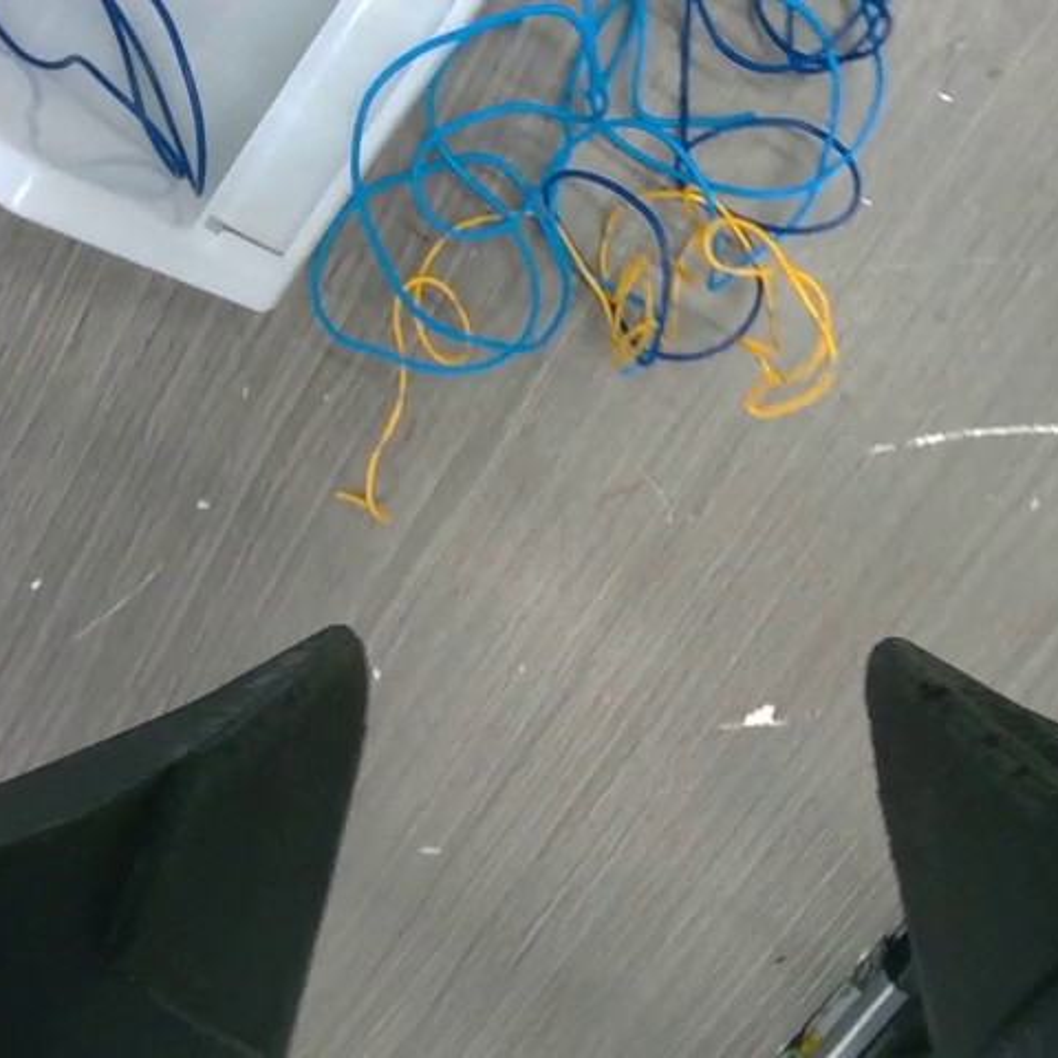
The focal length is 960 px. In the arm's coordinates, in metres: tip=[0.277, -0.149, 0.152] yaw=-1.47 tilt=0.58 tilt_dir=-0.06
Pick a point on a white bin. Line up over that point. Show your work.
White bin: at (20, 126)
Spot straight below the gripper: (570, 453)
Offset right in the image: about -0.111 m
Offset up in the image: about 0.084 m
Image right, in the arm's axes = (cos(yaw), sin(yaw)) = (cos(-1.47), sin(-1.47)) = (0.101, -0.995)
Image up, in the arm's axes = (-sin(yaw), cos(yaw)) = (0.995, 0.101)
Move = offset right * image right + offset up * image up = -0.111 * (0.101, -0.995) + 0.084 * (0.995, 0.101) = (0.072, 0.119) m
New position = tip + move = (0.277, -0.149) + (0.072, 0.119) = (0.349, -0.030) m
Length of the move = sqrt(0.072^2 + 0.119^2) = 0.139 m
Lined up before moving (within 0.02 m)? 0.139 >= 0.02, so no
